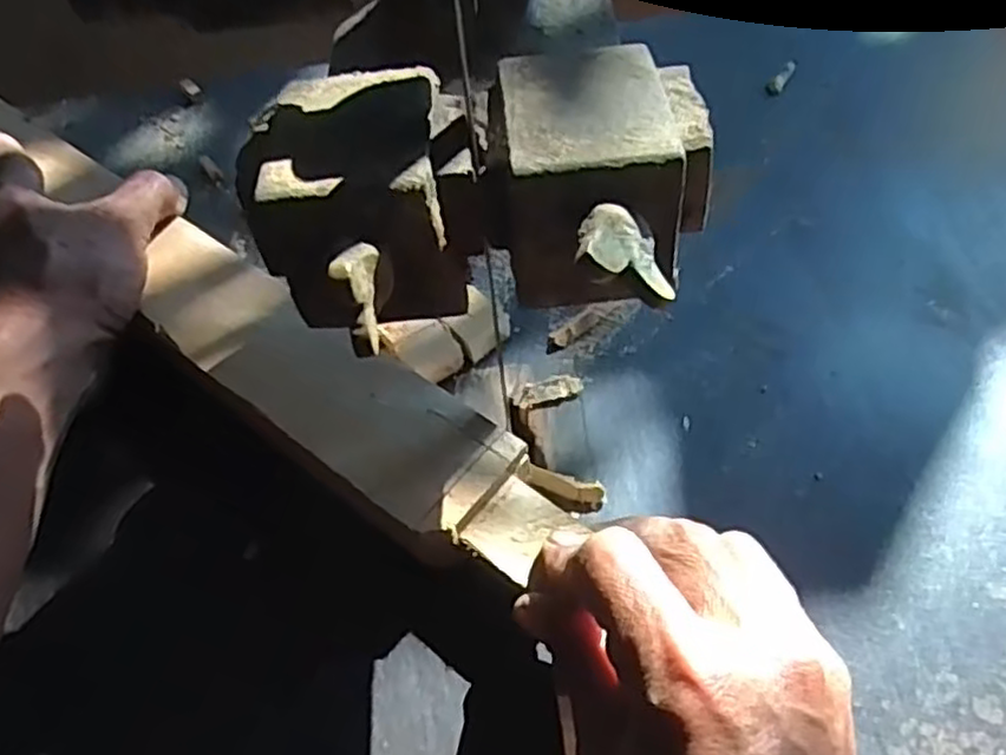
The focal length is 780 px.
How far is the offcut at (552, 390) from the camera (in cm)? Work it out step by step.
Endpoints: (512, 402), (583, 381)
True span ≈ 3.1 cm
Span in pixels = √((583 − 512)² + (402 − 381)²) = 74 px
Depth = focal length × true span ÷ span in pixels = 780 × 3.1 ÷ 74 = 32.7 cm
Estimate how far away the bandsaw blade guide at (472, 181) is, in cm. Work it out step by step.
Endpoints: (244, 215), (712, 168)
True span ≈ 11.6 cm
Span in pixels = √((712 − 244)² + (215 − 168)²) = 470 px
Depth = focal length × true span ÷ span in pixels = 780 × 11.6 ÷ 470 = 19.3 cm
